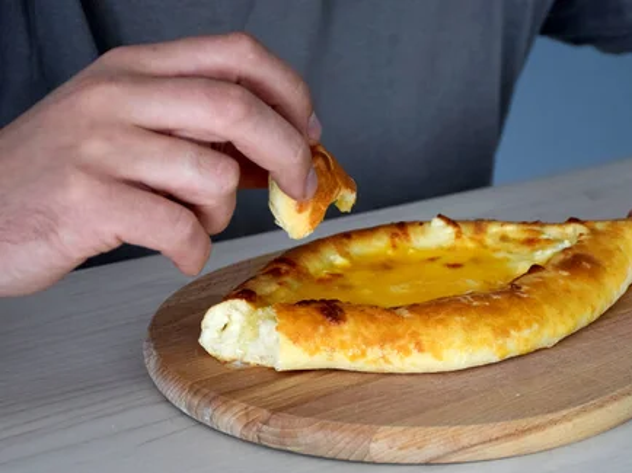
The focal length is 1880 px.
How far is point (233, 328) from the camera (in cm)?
93.8
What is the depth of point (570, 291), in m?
0.976
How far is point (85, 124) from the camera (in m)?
0.901
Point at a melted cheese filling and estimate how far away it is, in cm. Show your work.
Pixel: (417, 275)
Opposite edges: (283, 293), (568, 243)
Size in the image = sqrt((568 - 283)^2 + (293 - 243)^2) = 289 px
Actual size ≈ 15.6 cm
Depth = focal length * actual size / size in the image = 1880 * 15.6 / 289 = 101.5 cm
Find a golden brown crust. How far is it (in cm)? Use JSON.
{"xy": [456, 318], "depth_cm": 93.4}
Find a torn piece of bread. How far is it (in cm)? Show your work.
Pixel: (321, 200)
Opposite edges: (280, 226), (344, 171)
Size in the image = sqrt((344 - 280)^2 + (226 - 171)^2) = 84 px
Actual size ≈ 4.4 cm
Depth = focal length * actual size / size in the image = 1880 * 4.4 / 84 = 98.5 cm
